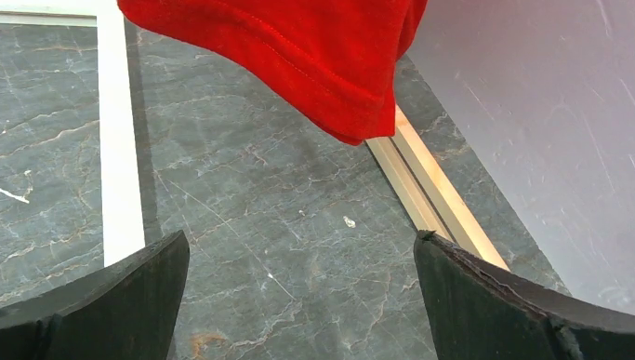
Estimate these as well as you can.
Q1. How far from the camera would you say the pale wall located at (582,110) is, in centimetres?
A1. approx. 31.5 cm

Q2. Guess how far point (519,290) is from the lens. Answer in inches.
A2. approx. 3.5 in

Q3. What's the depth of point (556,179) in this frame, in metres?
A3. approx. 0.337 m

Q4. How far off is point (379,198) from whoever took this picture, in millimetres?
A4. approx. 304 mm

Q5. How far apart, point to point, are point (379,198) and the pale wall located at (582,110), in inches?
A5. approx. 6.7 in

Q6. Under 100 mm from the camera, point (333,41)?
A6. no

